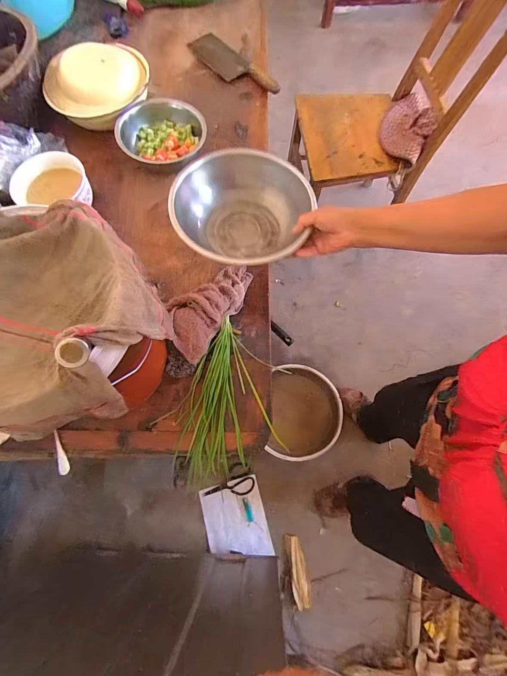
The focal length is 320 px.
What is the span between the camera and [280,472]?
109.2 cm

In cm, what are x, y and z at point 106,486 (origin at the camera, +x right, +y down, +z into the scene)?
(-46.5, 47.0, 100.3)

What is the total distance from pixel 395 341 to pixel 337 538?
0.724m

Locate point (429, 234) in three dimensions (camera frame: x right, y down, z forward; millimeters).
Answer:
(232, -137, 418)

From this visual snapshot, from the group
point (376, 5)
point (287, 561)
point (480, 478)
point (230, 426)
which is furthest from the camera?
point (376, 5)

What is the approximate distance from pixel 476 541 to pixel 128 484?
1012 mm

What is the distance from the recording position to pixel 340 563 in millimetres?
994

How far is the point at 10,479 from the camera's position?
3.312 feet

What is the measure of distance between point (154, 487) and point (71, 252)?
0.882 metres

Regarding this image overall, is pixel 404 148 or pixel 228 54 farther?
pixel 404 148

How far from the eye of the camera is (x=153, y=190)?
29.16 inches

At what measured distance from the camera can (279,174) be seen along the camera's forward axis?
22.10 inches

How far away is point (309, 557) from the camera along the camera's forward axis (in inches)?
39.15

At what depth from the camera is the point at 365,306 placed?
4.223 ft

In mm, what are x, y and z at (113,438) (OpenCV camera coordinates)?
(-246, 177, 556)

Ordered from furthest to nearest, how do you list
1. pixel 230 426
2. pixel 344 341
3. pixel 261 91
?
pixel 344 341, pixel 261 91, pixel 230 426

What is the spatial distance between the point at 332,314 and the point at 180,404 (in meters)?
0.872

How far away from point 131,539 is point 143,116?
3.840 ft

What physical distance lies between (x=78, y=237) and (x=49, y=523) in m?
1.016

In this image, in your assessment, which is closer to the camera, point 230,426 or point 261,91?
point 230,426

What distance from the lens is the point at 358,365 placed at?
1.205 metres

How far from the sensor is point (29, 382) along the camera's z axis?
339mm

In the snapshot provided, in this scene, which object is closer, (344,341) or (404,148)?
(404,148)
